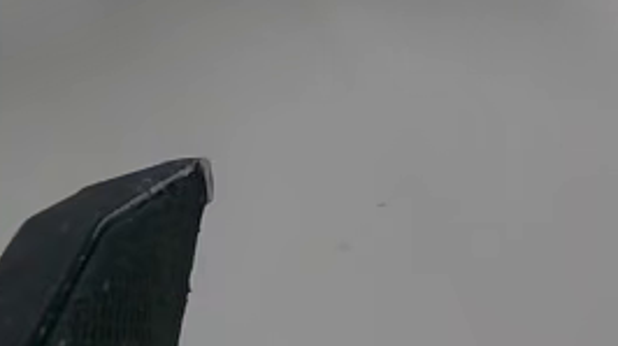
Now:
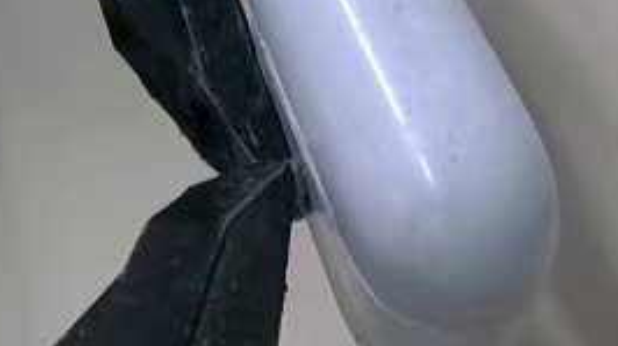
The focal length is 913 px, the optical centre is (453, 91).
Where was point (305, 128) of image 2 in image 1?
moved
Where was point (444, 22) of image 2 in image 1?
moved
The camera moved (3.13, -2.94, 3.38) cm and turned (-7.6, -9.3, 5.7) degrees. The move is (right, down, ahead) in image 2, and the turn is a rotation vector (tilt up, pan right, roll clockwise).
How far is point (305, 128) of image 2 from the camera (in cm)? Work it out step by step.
In image 1: it moved, so can't triangulate
Depth by eye ≈ 9.6 cm
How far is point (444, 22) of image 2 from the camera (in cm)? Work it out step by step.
In image 1: it moved, so can't triangulate
Depth by eye ≈ 9.8 cm
